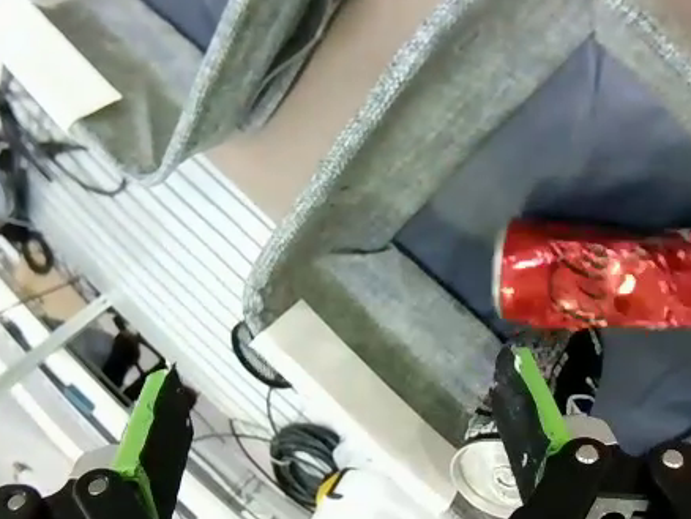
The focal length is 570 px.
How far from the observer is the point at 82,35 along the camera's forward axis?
1.063 ft

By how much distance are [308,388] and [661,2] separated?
24.6cm

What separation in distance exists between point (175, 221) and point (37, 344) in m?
0.292

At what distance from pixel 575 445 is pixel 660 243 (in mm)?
151

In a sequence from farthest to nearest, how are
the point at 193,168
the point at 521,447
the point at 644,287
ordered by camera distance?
1. the point at 193,168
2. the point at 644,287
3. the point at 521,447

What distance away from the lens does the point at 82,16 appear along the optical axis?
331mm

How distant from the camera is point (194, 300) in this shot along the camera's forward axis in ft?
2.343

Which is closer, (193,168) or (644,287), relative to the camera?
(644,287)

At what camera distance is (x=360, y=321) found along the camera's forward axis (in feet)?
1.074

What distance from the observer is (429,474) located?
28.1cm

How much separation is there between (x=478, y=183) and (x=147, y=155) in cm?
17.7

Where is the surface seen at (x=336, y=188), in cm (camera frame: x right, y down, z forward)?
(-0.4, -3.1, 25.0)

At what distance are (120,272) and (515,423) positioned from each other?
28.56 inches

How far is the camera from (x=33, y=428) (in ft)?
3.125

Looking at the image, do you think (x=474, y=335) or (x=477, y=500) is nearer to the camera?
(x=477, y=500)

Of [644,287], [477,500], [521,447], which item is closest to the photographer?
[521,447]

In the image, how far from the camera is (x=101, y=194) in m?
0.697

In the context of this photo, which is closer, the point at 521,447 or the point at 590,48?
the point at 521,447

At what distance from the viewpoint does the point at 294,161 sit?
349 millimetres

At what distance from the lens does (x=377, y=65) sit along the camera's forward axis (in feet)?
0.952

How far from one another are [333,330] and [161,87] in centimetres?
18.3

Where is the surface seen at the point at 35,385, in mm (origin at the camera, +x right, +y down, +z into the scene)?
(-510, 213, 846)

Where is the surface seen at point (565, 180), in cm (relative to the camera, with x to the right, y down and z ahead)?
(10.7, -3.8, 26.5)
